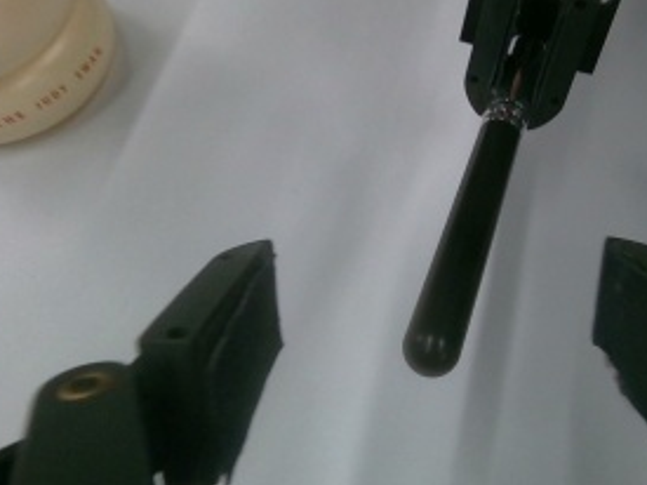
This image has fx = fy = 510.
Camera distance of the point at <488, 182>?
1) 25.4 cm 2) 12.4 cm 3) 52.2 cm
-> 2
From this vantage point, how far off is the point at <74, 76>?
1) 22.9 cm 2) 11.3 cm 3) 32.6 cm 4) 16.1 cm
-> 1
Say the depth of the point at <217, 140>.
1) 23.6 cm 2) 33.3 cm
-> 1
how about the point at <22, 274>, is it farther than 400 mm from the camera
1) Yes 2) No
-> 2
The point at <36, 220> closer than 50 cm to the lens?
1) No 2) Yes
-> 2
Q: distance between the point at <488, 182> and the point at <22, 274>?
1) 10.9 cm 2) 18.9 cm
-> 2
